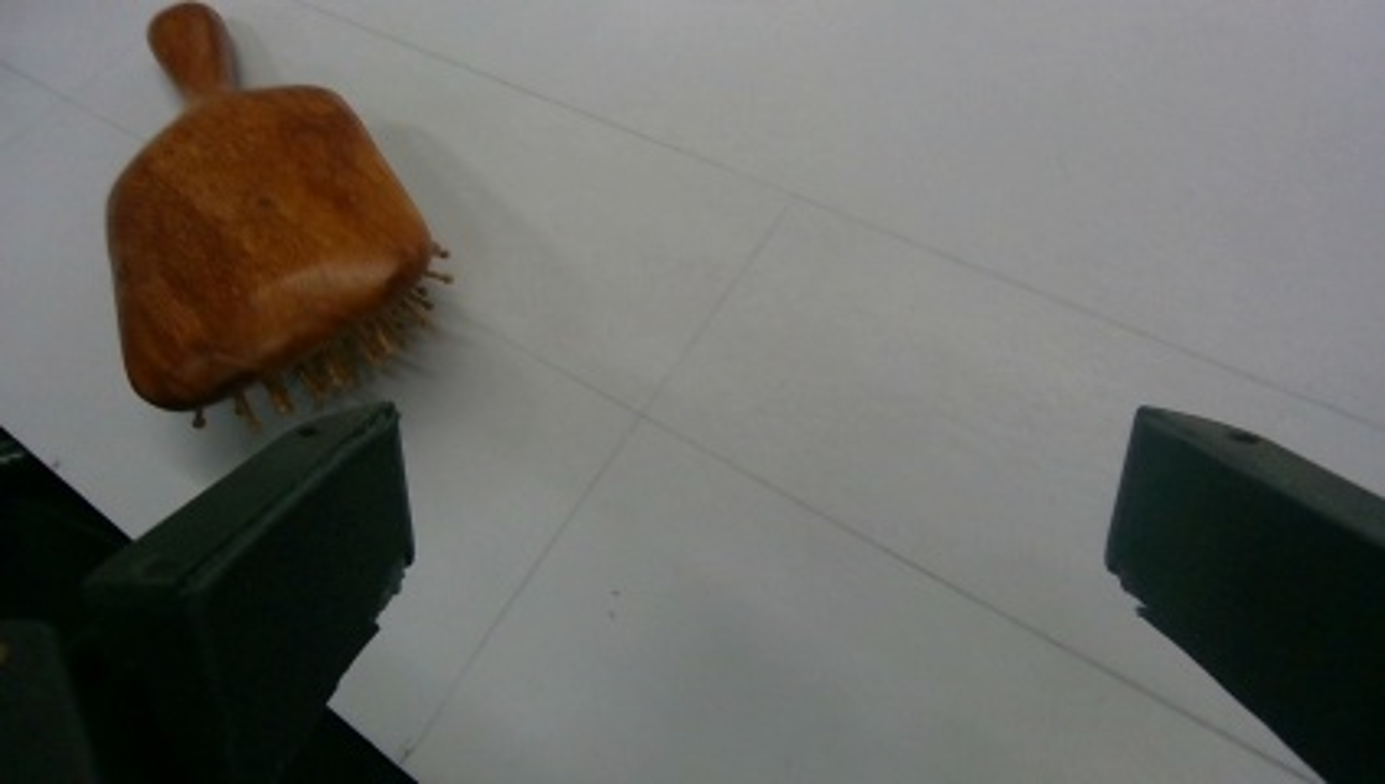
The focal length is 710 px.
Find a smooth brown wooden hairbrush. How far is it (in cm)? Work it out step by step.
Pixel: (272, 243)
Opposite edges: (116, 288), (364, 130)
Apparent size = √((364 - 116)² + (288 - 130)²) = 294 px
Real size ≈ 8.2 cm
Depth = focal length × real size / apparent size = 710 × 8.2 / 294 = 19.8 cm
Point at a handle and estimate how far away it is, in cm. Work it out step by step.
Pixel: (191, 40)
Opposite edges: (165, 67), (226, 36)
Apparent size = √((226 - 165)² + (67 - 36)²) = 68 px
Real size ≈ 2.6 cm
Depth = focal length × real size / apparent size = 710 × 2.6 / 68 = 27.1 cm
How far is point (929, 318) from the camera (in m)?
0.213
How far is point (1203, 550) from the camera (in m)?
0.080
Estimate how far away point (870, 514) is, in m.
0.190
